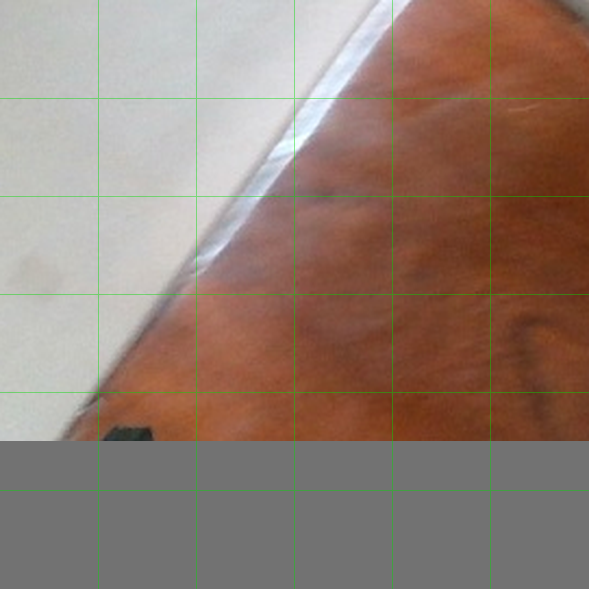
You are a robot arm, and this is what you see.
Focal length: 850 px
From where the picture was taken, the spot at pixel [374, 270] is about 320 mm away.
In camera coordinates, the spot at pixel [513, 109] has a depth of 297 mm.
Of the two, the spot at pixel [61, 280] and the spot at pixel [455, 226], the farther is the spot at pixel [61, 280].
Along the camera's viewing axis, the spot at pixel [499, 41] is 292 mm out.
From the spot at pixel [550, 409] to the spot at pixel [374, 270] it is 90 mm.
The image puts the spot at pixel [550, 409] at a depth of 325 mm.
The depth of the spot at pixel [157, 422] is 348 mm.
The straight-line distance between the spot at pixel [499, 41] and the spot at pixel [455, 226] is 70 mm.
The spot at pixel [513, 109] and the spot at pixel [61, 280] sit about 364 mm from each other.
